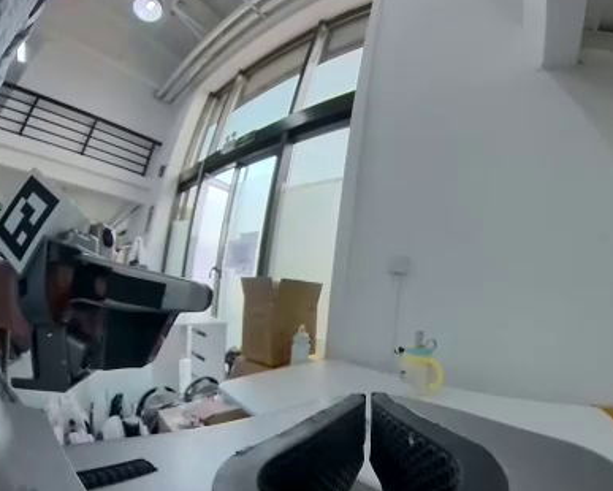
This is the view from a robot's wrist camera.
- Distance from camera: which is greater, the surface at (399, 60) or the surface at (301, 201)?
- the surface at (301, 201)
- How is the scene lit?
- It is brightly lit, with daylight coming through the tall windows and a lamp on near the ceiling.
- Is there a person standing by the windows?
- No, nobody is standing by the windows.
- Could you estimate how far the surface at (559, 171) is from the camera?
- 67 centimetres
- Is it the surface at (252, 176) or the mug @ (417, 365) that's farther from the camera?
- the surface at (252, 176)
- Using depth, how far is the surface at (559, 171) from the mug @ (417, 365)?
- 104 centimetres
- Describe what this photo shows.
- The photo shows a bright, high-ceilinged room with white walls, tall dark-framed windows and a railed upper level. An open cardboard box, a bottle and a pale cup or pitcher with a yellow handle sit around a white table. Dark gripper fingers reach in from the bottom, and another dark device with a black-and-white square marker is on the left.
